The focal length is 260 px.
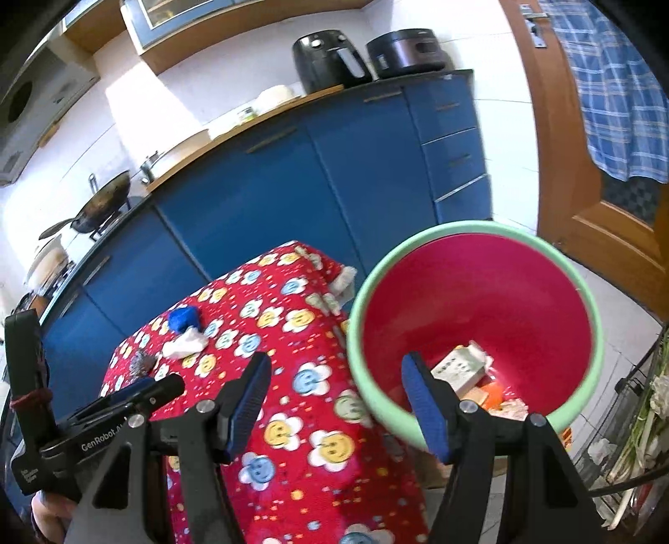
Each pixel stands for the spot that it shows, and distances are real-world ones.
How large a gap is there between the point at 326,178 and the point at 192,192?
38.9 centimetres

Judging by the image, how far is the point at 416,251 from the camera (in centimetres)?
28.2

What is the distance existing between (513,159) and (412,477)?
1.183 metres

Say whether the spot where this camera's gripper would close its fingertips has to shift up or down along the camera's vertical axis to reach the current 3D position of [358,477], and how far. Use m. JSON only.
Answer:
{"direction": "down", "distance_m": 0.102}

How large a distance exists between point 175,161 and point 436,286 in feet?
2.335

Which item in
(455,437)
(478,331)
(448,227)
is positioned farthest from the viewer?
(478,331)

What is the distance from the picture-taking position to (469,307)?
1.046 feet

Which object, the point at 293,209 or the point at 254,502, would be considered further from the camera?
the point at 293,209

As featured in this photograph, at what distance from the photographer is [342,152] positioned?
2.260 ft

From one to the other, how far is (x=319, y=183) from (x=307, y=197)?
5.7 cm

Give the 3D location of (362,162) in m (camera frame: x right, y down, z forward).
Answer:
(0.086, -0.399, 0.732)

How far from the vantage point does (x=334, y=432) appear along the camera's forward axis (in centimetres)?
18.7

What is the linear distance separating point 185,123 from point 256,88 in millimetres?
355

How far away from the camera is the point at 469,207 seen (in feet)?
3.343

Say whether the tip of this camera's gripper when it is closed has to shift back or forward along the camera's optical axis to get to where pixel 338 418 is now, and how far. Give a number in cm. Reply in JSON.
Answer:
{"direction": "forward", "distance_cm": 6.8}

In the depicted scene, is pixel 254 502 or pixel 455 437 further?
pixel 254 502

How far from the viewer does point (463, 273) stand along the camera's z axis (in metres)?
0.294

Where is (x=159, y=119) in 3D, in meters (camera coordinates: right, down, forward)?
(-0.764, -0.739, 0.727)

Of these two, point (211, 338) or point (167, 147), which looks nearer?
point (211, 338)

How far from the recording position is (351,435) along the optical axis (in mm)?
181

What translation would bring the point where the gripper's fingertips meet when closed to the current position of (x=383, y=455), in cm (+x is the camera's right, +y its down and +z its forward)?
(3.7, 9.5, 4.1)

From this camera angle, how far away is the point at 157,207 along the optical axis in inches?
21.38

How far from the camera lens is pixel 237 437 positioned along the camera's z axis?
7.0 cm

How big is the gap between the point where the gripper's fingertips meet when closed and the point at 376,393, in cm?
6.2

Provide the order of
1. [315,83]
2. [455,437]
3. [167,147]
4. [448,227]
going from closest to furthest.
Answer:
[455,437] < [448,227] < [315,83] < [167,147]

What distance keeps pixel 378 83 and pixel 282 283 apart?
27.46 inches

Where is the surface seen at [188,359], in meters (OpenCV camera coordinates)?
(-0.222, 0.104, 0.334)
